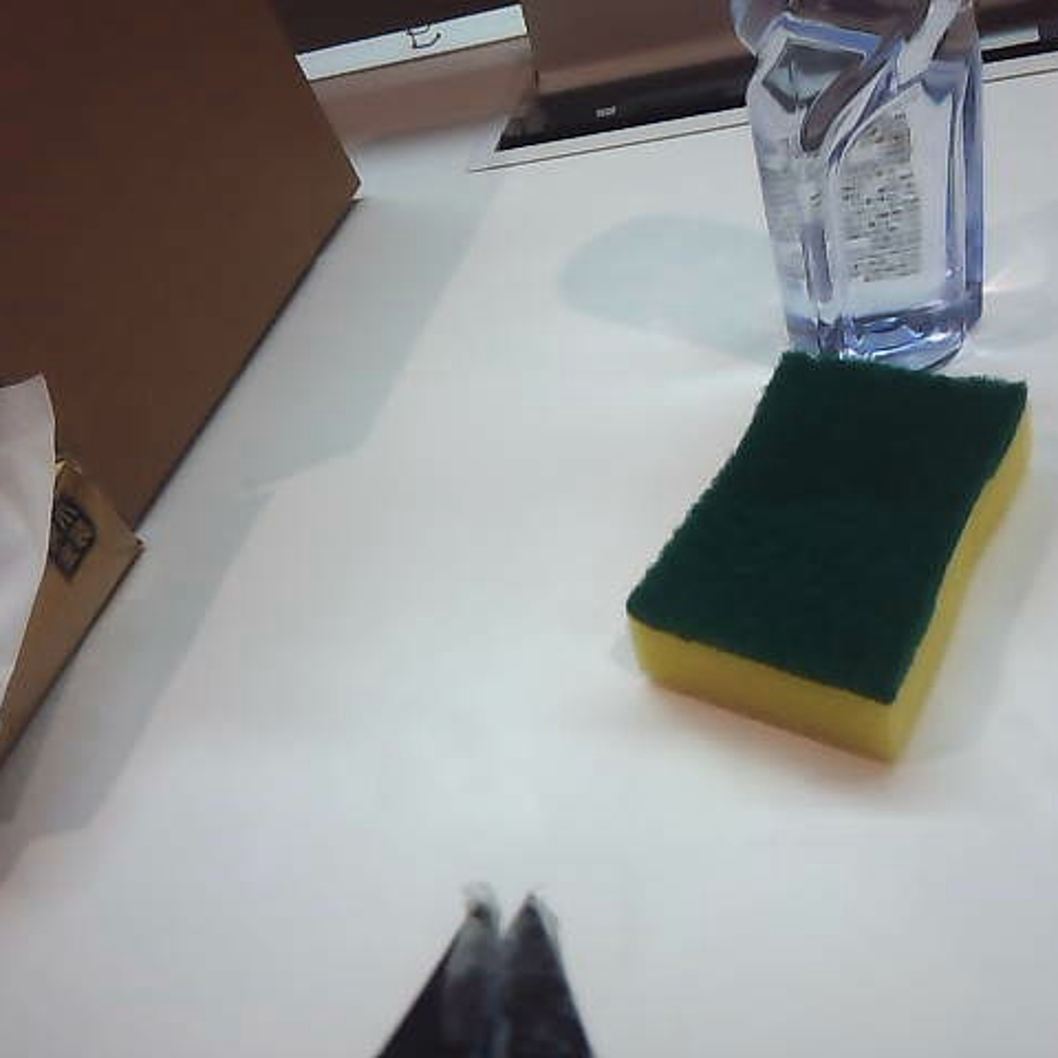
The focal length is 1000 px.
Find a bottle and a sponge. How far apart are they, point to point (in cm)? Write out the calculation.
Bottle: pixel (869, 179), depth ~ 26.8 cm
Sponge: pixel (836, 541), depth ~ 24.6 cm
Offset across the image ~ 9.7 cm
Depth offset = 26.8 - 24.6 = 2.2 cm
Straight-line distance = sqrt(offset across the image**2 + depth offset**2) = sqrt(9.7**2 + 2.2**2) = 9.9 cm
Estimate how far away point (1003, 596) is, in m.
0.254
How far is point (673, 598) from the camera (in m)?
0.247
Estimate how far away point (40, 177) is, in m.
0.335
